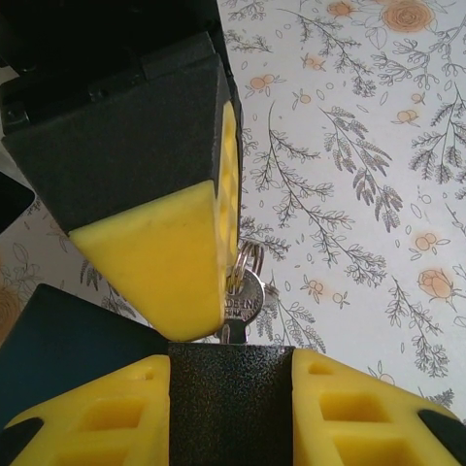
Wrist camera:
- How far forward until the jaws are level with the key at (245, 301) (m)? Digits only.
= 0.013
